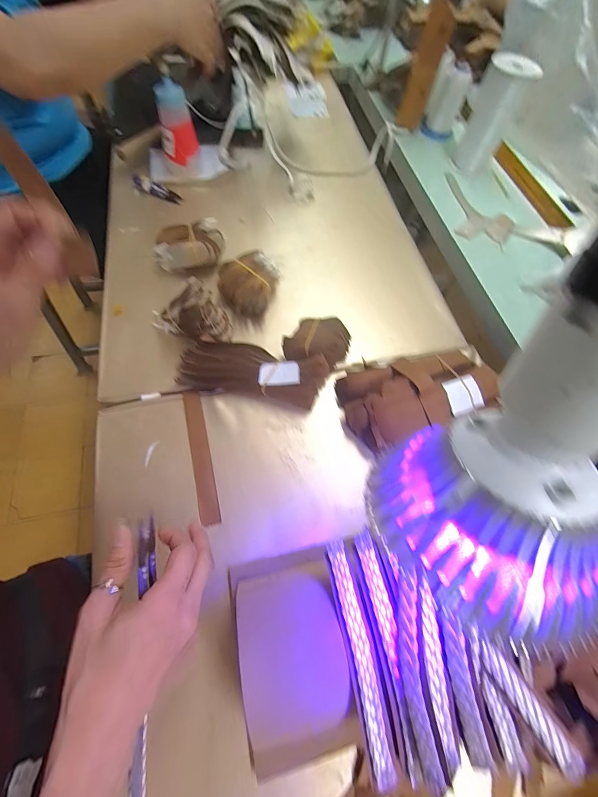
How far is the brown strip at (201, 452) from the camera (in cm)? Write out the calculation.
Edge pixels: (192, 392), (211, 526)
Real span ~ 16.2 cm
Apparent span = sqrt((211 - 192)**2 + (526 - 392)**2) = 135 px
Focal length ~ 330 px
Distance = focal length * real span / apparent span = 330 * 16.2 / 135 = 39.6 cm
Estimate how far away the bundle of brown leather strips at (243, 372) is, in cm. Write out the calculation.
Edge pixels: (180, 360), (323, 385)
Real span ~ 18.7 cm
Apparent span = sqrt((323 - 180)**2 + (385 - 360)**2) = 145 px
Distance = focal length * real span / apparent span = 330 * 18.7 / 145 = 42.6 cm
